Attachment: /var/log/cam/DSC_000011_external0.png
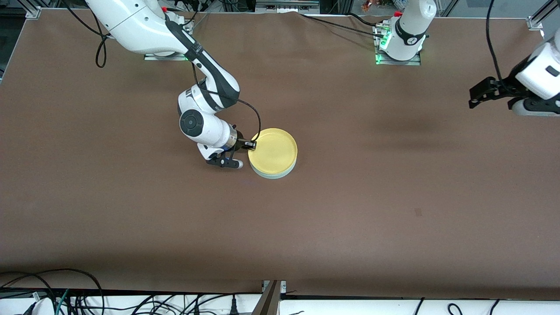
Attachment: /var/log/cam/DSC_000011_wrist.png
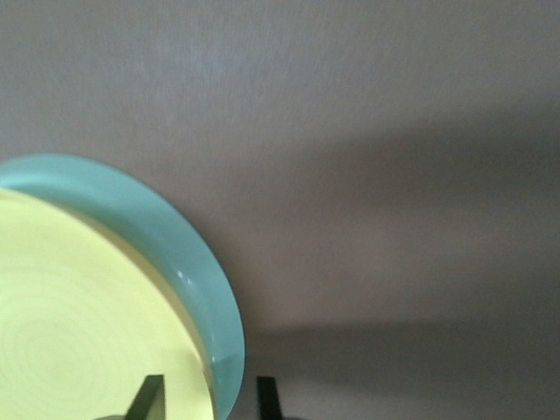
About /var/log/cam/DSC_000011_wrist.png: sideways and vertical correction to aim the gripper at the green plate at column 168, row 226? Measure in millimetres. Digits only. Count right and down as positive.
(-20, -69)

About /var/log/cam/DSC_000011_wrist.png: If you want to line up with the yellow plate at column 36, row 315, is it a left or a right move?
left

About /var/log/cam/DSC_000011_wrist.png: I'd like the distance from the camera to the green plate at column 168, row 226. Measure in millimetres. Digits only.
180

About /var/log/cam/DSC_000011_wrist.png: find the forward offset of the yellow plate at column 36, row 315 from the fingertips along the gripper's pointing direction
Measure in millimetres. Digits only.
43

